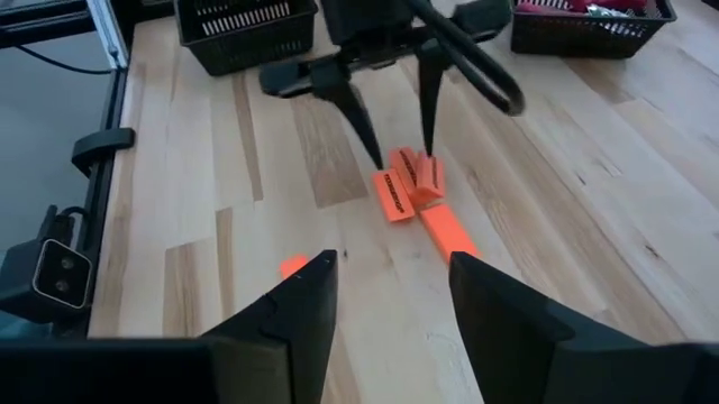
range to the orange eraser located at 443,225 (centimetres) = 28.7
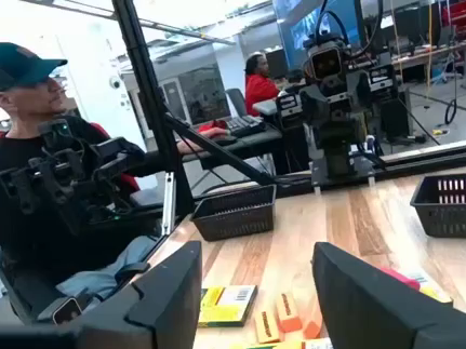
range to the orange eraser located at 285,307 (centimetres) = 40.7
